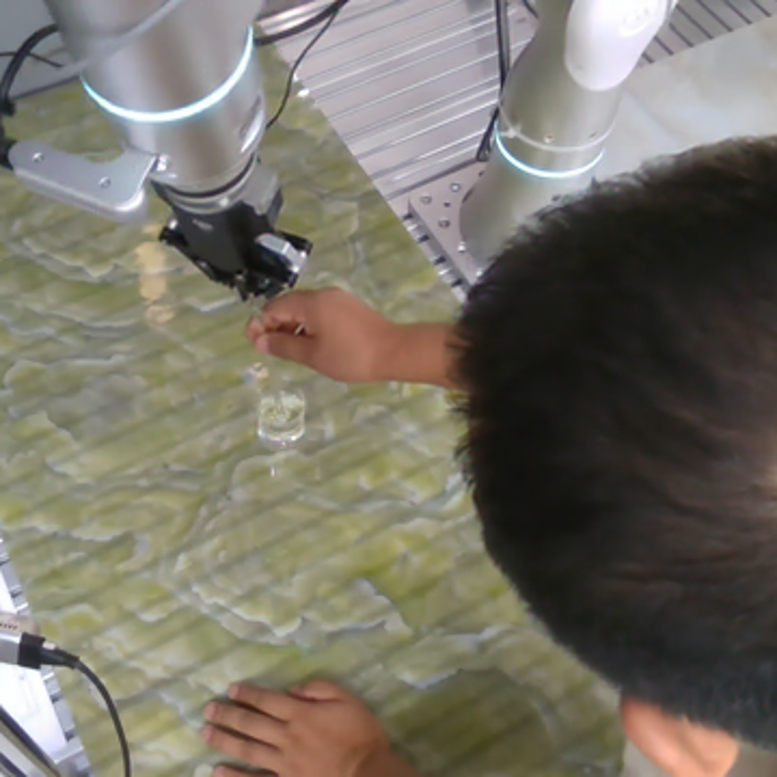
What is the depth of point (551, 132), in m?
1.061
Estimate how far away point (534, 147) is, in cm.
108.8
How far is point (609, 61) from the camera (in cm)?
97.5
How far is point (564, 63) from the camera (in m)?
0.983
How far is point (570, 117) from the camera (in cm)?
103.9
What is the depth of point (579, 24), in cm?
92.3
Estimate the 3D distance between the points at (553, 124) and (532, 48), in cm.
8.2
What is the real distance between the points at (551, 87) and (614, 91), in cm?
6.8
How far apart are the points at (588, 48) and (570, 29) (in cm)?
2.8
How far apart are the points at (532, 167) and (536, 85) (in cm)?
10.8
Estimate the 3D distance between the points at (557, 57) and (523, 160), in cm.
14.9
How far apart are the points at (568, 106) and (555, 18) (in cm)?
10.6
